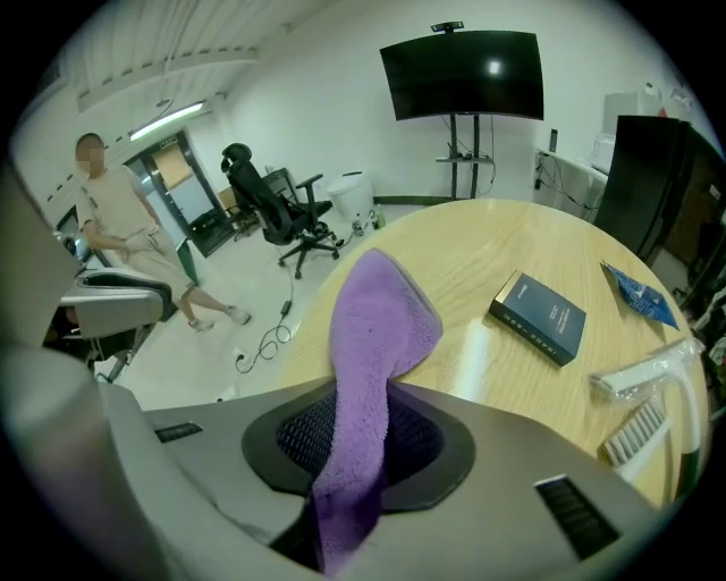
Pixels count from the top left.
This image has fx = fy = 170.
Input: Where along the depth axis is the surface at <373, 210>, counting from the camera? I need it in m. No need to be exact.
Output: Depth: 2.9 m.
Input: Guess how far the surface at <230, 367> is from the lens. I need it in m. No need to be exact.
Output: Maybe 1.4 m.
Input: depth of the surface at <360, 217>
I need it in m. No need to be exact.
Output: Maybe 2.8 m.
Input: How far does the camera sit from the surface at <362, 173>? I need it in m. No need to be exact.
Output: Its depth is about 2.6 m.
